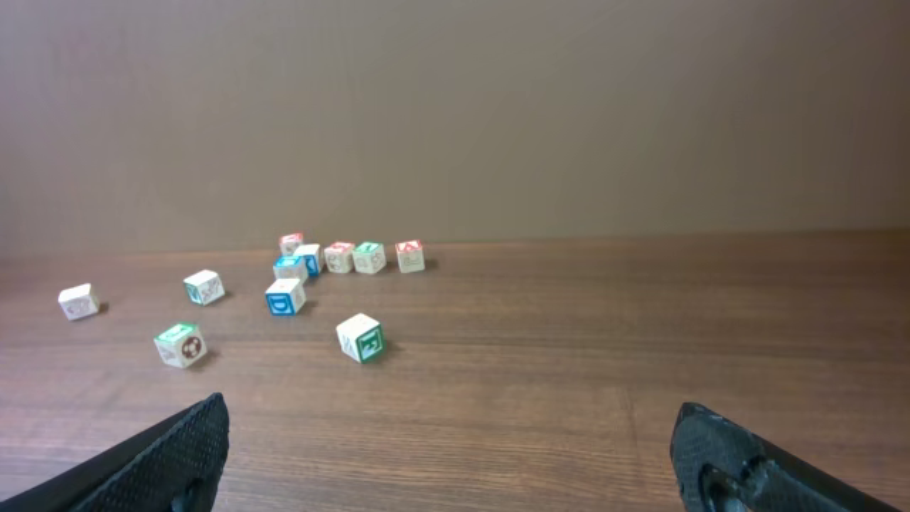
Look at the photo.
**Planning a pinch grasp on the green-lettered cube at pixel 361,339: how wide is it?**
0.042 meters.

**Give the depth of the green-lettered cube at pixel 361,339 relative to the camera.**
0.413 meters.

